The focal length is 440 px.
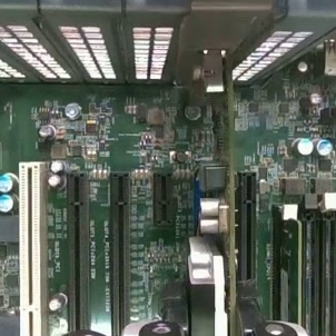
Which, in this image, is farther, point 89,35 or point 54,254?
point 54,254

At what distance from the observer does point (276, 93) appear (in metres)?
0.220

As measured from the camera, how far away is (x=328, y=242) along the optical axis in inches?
8.66

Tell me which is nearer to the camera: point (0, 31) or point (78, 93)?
point (0, 31)

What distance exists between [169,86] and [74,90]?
1.82 inches

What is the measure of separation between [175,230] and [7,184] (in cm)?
8.3

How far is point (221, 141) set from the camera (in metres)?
0.218

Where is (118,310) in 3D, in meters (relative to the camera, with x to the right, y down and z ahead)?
(-0.024, 0.070, 0.216)

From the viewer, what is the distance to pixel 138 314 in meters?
0.218

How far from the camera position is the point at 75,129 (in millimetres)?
215

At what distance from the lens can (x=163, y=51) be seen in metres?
0.150

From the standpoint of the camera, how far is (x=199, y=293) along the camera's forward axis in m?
0.131

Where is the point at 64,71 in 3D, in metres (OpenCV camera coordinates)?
(-0.044, -0.041, 0.187)

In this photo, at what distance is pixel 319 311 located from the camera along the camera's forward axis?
0.221 meters

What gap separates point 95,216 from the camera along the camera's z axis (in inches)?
8.50

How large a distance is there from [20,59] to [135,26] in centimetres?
6.2

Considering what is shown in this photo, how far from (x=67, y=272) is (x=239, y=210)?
89 mm

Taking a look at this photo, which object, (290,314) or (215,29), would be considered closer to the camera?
(215,29)

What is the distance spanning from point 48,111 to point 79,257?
7.2 cm

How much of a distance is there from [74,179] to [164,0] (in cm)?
12.0

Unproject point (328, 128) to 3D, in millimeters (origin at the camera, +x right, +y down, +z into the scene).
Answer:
(83, -20, 222)
